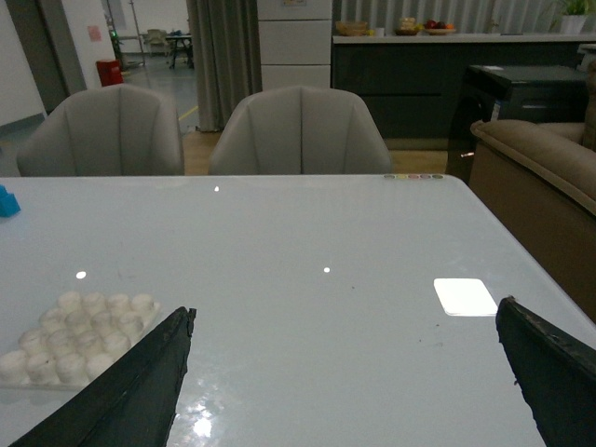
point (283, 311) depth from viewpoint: 493mm
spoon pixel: no spoon in this image
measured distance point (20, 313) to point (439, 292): 571mm
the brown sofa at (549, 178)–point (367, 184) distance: 679mm
